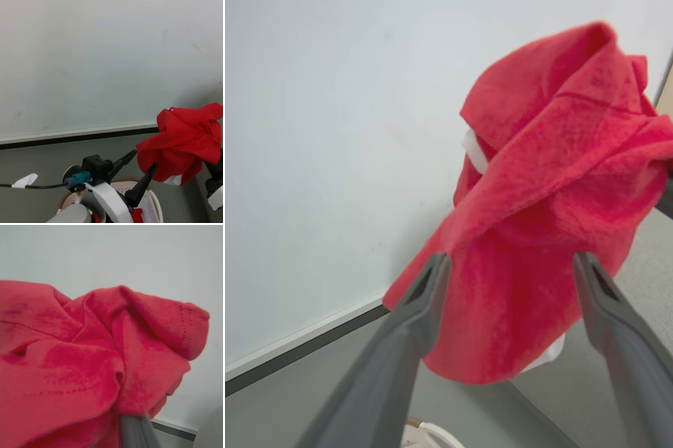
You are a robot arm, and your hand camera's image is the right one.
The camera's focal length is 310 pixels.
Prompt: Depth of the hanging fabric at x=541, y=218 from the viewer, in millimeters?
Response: Approx. 125 mm

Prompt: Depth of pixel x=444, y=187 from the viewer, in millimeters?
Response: Approx. 751 mm

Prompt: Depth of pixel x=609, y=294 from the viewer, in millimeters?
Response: Approx. 79 mm

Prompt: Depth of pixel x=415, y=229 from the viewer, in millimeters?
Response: Approx. 748 mm

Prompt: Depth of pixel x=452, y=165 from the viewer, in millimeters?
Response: Approx. 735 mm

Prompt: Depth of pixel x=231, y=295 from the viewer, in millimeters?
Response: Approx. 541 mm

